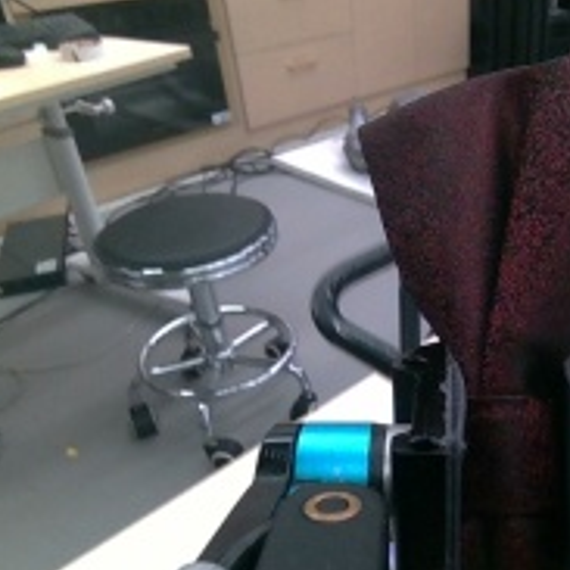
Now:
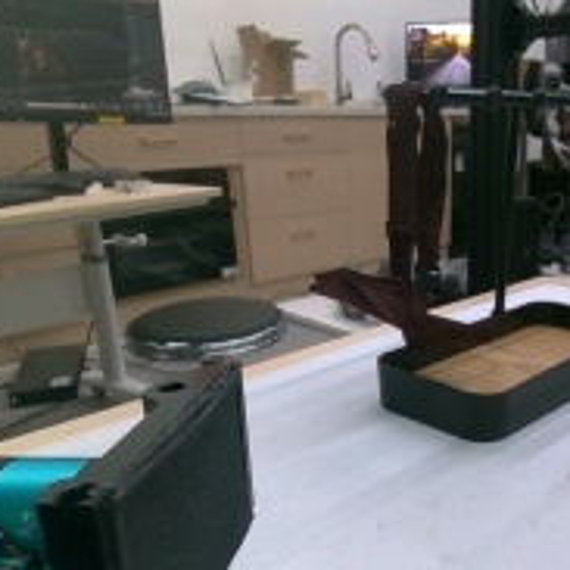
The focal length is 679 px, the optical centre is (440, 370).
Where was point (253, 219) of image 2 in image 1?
[242, 52]
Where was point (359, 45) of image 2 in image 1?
out of view
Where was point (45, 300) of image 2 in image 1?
[8, 185]
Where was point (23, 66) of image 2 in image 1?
out of view
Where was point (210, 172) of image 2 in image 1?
out of view
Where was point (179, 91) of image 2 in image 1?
out of view
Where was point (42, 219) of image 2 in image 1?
out of view
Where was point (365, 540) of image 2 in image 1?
out of view
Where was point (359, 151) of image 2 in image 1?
out of view
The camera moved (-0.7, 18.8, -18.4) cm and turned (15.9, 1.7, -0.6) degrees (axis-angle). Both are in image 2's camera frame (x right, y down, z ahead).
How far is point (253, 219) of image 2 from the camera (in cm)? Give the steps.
Same point in image 1: (242, 52)
Lens distortion: small
Without the rotation = (242, 52) rotated by (-15.9, -1.7, 0.6) degrees = (240, 256)
Parallax in y = 256 − 219 = 37 px
Pixels from centre = 256 − 370 = -114 px
Depth = (focal length × move down − pixels from centre × move ahead) ÷ parallax = (679 × 18.8 − (-114) × (-18.4)) ÷ 37 = (12765.2 − 2097.6) ÷ 37 = 10667.6 ÷ 37 = 288.3 cm
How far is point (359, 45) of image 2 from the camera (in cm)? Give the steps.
Same point in image 1: out of view, so can't triangulate
Estimated depth ≈ 334.7 cm
